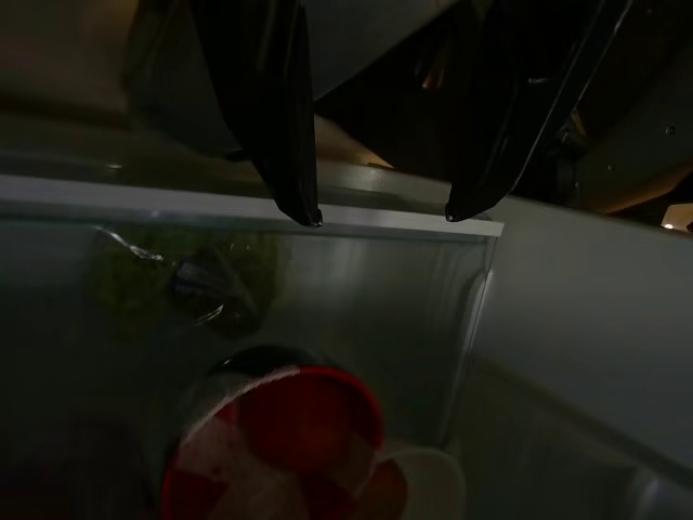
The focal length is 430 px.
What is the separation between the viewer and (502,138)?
7.7 centimetres

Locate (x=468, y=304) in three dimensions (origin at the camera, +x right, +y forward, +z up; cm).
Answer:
(10.4, 37.0, -3.0)

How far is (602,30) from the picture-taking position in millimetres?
59

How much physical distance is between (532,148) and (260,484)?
29.6 cm

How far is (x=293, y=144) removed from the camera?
3.21 inches

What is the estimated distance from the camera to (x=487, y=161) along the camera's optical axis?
0.272 ft

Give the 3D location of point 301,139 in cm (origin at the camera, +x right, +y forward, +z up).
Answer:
(-0.9, 8.2, 2.5)

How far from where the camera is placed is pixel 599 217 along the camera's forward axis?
28.7cm

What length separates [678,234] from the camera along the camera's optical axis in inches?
9.95

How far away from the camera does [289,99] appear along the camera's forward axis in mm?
72

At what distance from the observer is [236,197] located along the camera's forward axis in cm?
21.1

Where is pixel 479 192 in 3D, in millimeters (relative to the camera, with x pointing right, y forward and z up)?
(28, 93, 17)

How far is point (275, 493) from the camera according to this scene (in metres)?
0.300
